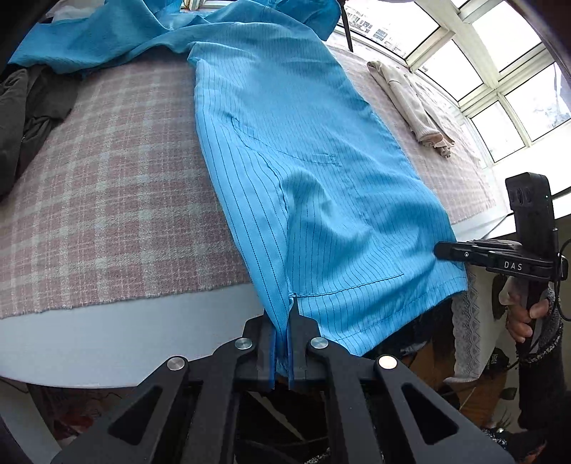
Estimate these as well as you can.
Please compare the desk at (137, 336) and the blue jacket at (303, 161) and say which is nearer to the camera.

The desk.

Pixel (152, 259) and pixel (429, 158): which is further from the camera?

Pixel (429, 158).

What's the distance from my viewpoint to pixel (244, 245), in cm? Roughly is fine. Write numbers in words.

Eleven centimetres.

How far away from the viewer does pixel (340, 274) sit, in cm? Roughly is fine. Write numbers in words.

Eighteen centimetres.

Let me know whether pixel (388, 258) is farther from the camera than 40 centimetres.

No.

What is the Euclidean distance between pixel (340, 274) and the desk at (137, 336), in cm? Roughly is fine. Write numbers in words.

Nineteen centimetres.

